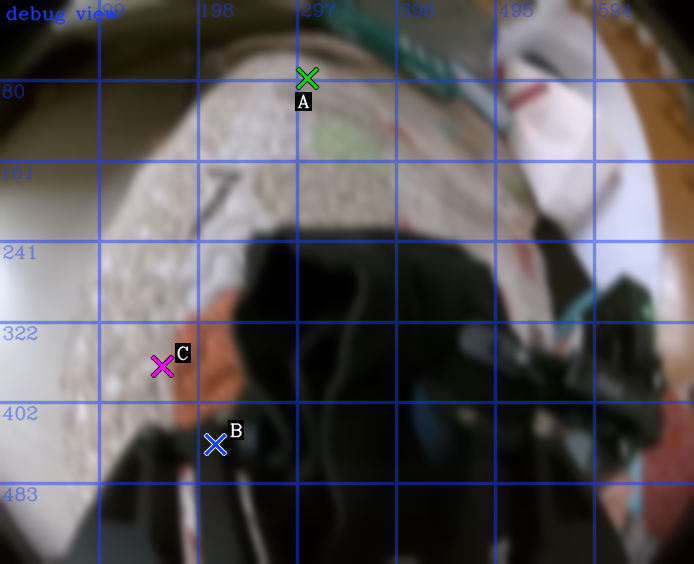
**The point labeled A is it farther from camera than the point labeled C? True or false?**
True

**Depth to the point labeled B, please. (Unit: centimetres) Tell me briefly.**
Close to 5.9 cm.

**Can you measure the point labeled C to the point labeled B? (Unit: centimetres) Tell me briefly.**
Close to 6.6 cm.

